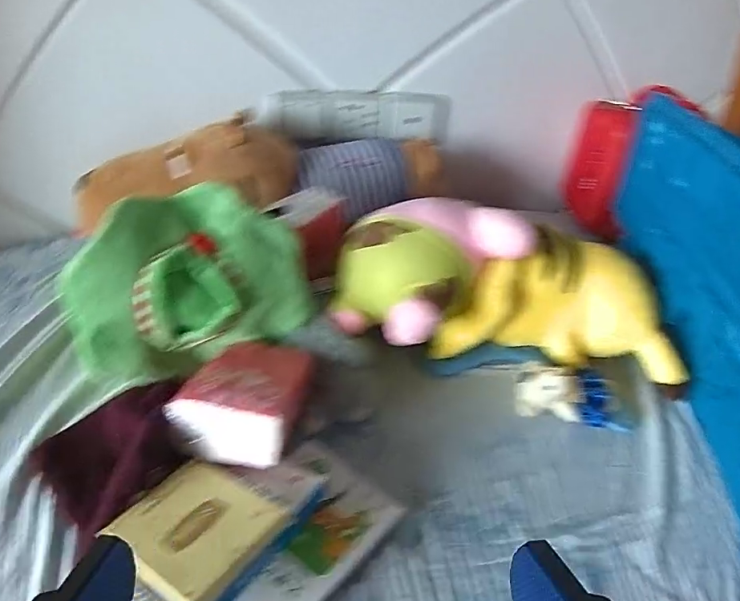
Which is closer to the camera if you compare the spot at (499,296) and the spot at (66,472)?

spot at (66,472)

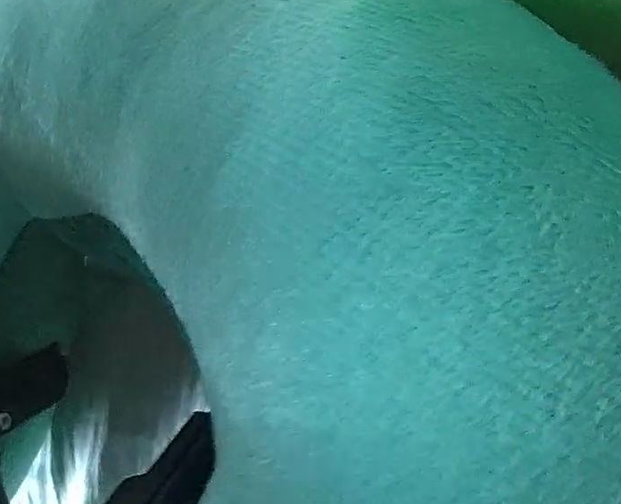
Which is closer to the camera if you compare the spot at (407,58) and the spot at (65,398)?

spot at (407,58)

